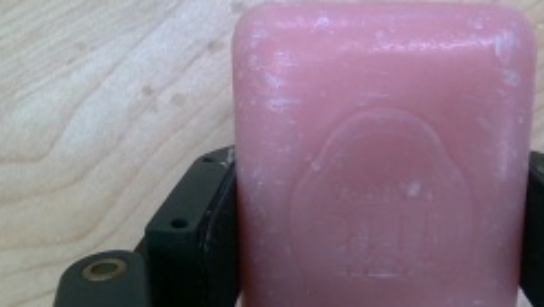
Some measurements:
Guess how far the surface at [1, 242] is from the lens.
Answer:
0.146 metres
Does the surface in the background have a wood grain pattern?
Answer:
Yes, the surface in the background has a wood grain pattern.
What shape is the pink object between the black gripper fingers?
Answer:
It is a rectangular block with rounded corners.
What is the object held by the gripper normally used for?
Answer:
It looks like a bar of soap, which is normally used for washing hands or the body.
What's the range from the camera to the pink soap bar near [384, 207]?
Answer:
0.071 metres
